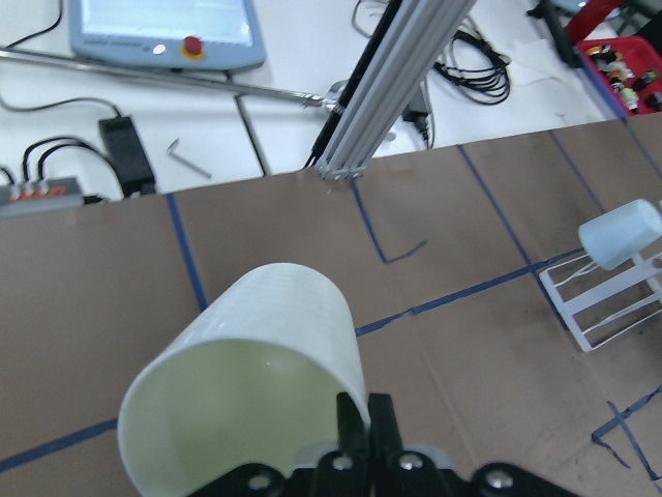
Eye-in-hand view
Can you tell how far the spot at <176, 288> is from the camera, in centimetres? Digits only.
53.6
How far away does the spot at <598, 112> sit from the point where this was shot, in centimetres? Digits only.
116.4
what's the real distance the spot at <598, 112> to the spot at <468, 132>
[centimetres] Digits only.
43.6
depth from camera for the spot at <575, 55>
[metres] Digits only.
1.200
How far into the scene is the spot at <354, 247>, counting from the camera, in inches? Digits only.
25.3
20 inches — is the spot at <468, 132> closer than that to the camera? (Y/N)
N
